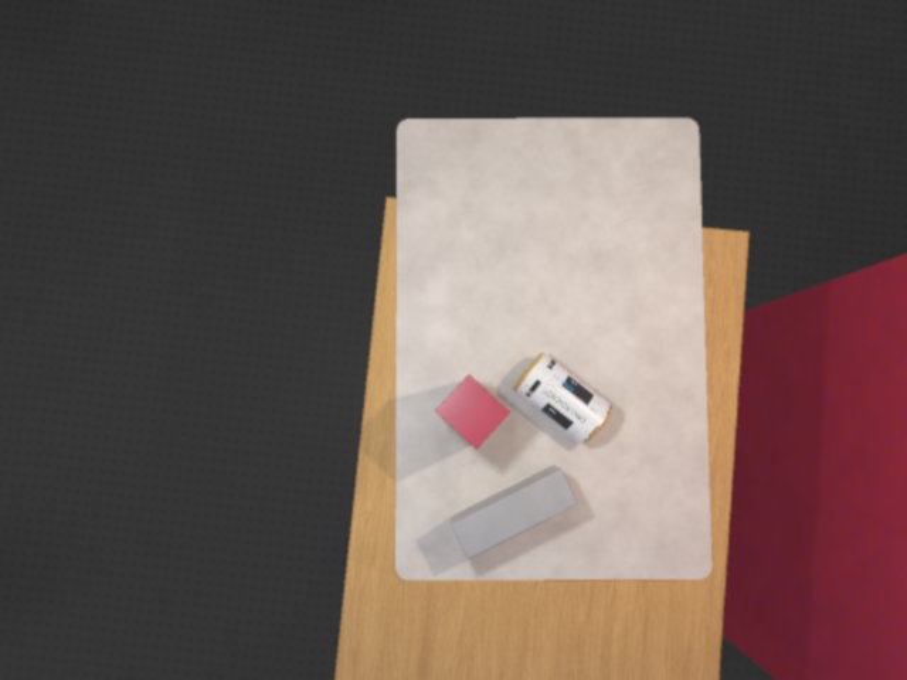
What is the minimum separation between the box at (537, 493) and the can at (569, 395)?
4.3 centimetres
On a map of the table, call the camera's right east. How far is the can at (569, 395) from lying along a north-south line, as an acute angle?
52 degrees
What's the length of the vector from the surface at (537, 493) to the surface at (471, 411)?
15.9 centimetres
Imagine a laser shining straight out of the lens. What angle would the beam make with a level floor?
85 degrees
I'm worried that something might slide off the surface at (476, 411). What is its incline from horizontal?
0 degrees
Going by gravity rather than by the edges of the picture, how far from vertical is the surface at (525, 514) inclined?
90 degrees
